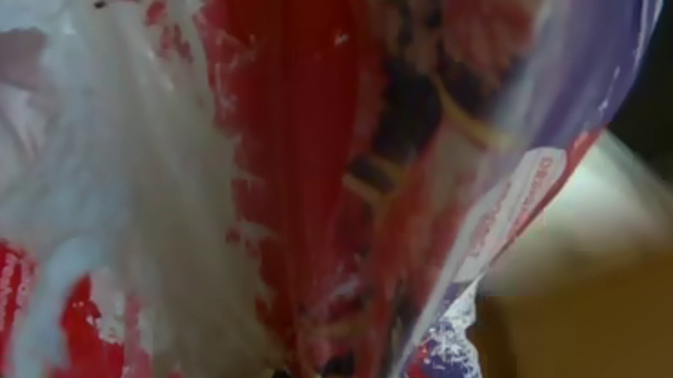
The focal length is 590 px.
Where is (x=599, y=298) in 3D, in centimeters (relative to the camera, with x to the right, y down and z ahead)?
(47.1, 19.7, 105.9)

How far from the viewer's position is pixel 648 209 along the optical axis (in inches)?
34.50

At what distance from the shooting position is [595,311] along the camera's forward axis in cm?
106.3

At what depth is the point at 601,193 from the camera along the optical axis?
2.854 ft

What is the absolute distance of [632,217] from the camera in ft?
2.96

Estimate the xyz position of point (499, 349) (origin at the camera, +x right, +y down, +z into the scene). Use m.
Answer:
(0.318, 0.313, 1.163)

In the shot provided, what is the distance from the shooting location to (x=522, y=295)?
3.896ft

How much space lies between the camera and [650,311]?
3.216 feet

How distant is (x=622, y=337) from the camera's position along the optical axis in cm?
101.2

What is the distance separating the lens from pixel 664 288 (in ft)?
3.16

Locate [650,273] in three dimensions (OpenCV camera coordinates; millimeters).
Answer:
(525, 141, 985)

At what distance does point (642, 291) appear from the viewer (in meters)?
0.99
